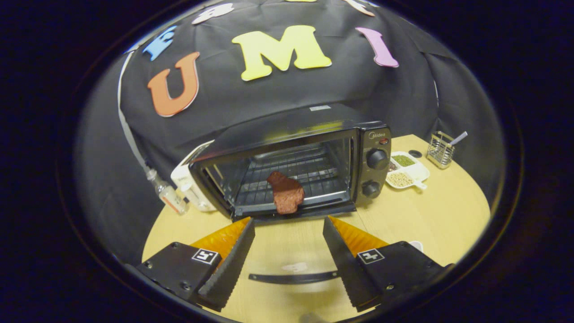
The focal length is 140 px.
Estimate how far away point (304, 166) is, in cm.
38.1
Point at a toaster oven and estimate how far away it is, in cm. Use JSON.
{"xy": [317, 157], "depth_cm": 40.7}
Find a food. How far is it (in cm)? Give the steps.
Pixel: (288, 189)
Endpoints: (273, 195), (301, 186)
Span in pixels = √((301 − 273)² + (195 − 186)²) = 29 px
Physical span ≈ 5.7 cm
Distance from the camera = focal length × physical span ÷ span in pixels = 140 × 5.7 ÷ 29 = 27.5 cm
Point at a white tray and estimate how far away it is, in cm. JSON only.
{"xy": [413, 169], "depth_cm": 29.8}
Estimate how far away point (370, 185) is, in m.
0.228
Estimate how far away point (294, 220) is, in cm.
28.8
